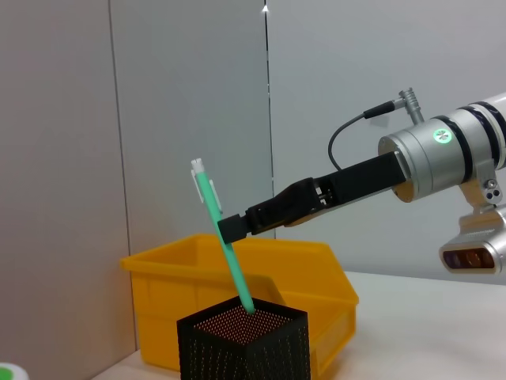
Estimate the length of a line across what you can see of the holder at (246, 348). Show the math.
Physical size ≈ 9.6 cm
Edges: (178, 338), (308, 338)
Apparent size = 308 - 178 = 130 px
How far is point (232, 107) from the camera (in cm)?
78.6
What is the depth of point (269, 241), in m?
0.577
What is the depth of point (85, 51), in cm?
51.0
